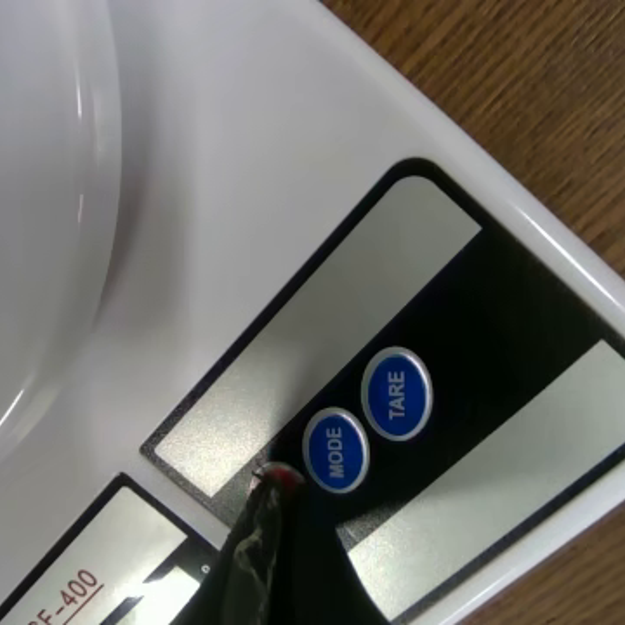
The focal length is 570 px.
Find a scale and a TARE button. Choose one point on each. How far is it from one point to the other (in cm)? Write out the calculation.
Scale: at (335, 245), depth ≈ 8.4 cm
TARE button: at (396, 393), depth ≈ 8.8 cm
Difference across the image ≈ 2.5 cm
Depth difference = 8.8 - 8.4 = 0.4 cm
Straight-line distance = √(difference across the image² + depth difference²) = √(2.5² + 0.4²) = 2.5 cm
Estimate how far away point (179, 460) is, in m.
0.099
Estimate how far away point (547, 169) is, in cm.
9.4
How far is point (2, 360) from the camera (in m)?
0.084
